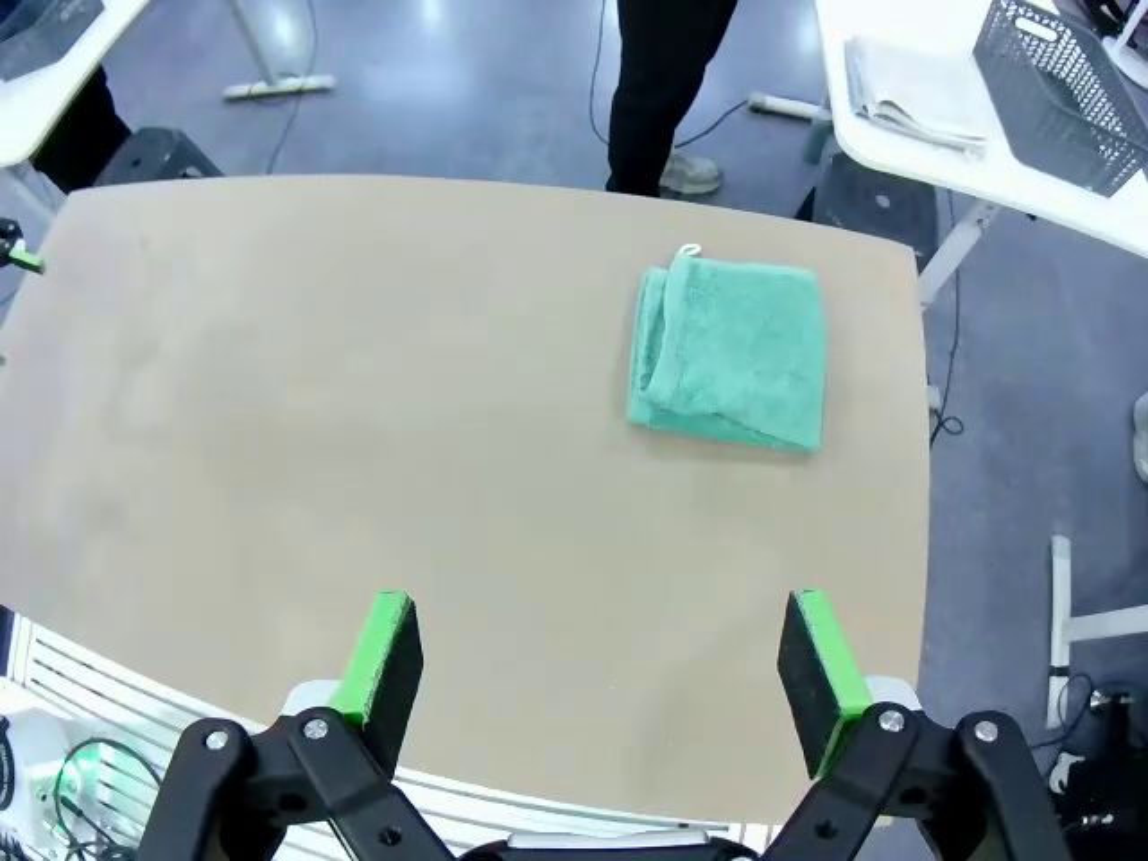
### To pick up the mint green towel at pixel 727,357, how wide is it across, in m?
0.179 m

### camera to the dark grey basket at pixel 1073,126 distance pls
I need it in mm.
588 mm

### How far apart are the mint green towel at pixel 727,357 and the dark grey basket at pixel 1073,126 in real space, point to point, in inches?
24.2 in

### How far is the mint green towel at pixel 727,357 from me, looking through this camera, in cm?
56.3 cm

